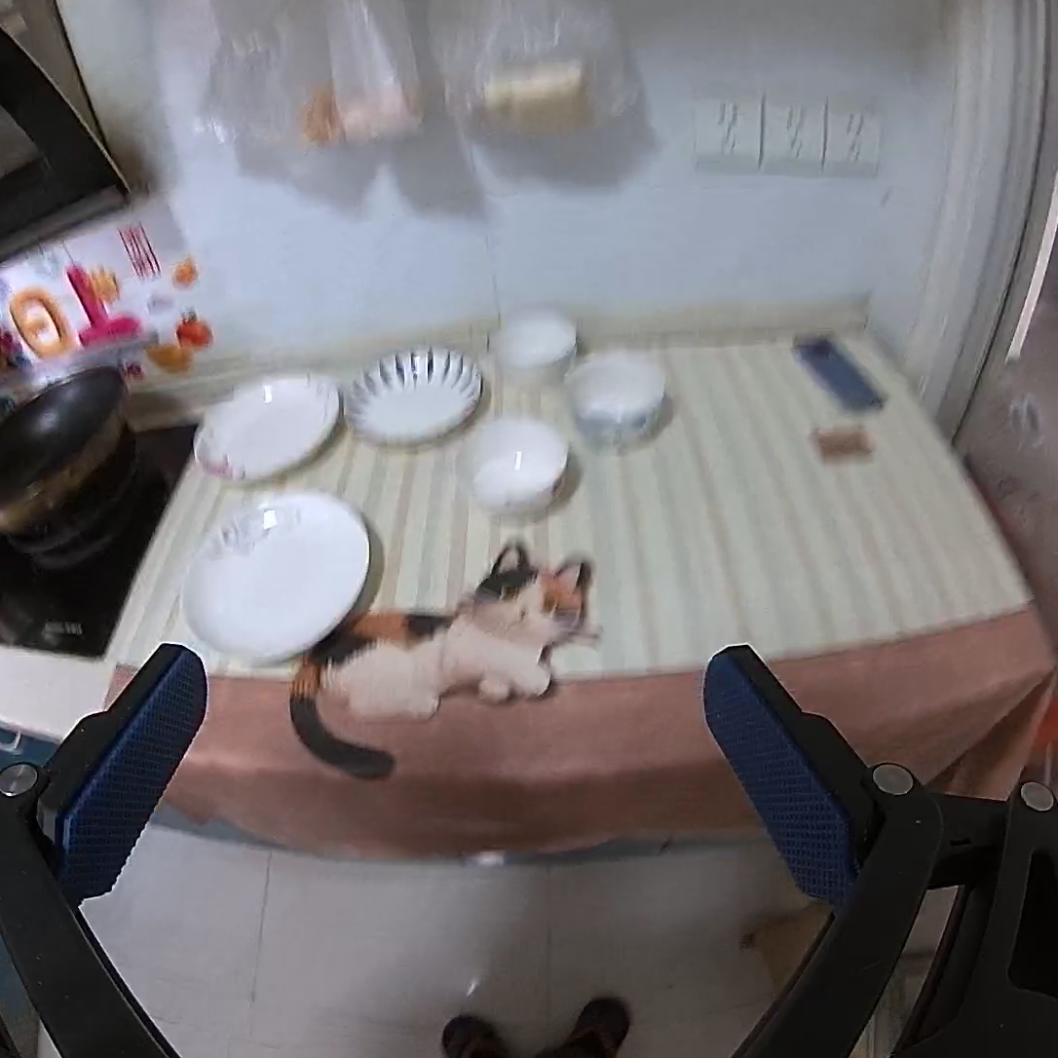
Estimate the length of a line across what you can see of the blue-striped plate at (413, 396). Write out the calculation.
Actual size ≈ 19.0 cm
Opposite edges: (344, 410), (486, 386)
Size in the image = √((486 - 344)² + (410 - 386)²) = 144 px
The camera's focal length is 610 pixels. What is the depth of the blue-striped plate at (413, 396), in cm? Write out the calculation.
Distance = focal length · actual size / size in the image = 610 · 19.0 / 144 = 80.5 cm
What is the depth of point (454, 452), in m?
0.707
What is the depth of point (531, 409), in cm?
73.5
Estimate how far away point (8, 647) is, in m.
0.603
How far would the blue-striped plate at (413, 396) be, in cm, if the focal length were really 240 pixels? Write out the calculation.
Distance = focal length · actual size / size in the image = 240 · 19.0 / 144 = 31.7 cm
